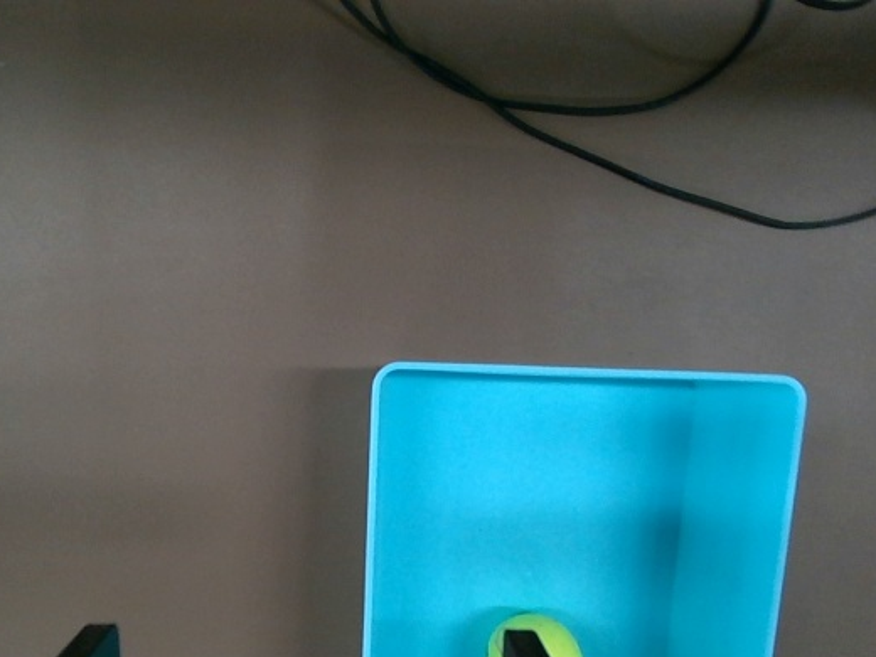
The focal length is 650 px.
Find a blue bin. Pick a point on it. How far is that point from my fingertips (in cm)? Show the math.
Where the fingertips would meet: pixel (316, 644), depth ≈ 16.4 cm
Blue bin: pixel (615, 504), depth ≈ 46.7 cm
Forward = object depth - fingertip depth = 46.7 - 16.4 = 30.3 cm
Right of the fingertips ≈ 19.5 cm
Down from the fingertips ≈ 1.0 cm
Straight-line distance = √(forward² + right² + down²) = √(30.3² + 19.5² + 1.0²) = 36.0 cm
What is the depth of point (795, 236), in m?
0.443
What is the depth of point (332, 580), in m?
0.475
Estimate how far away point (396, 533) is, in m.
0.469
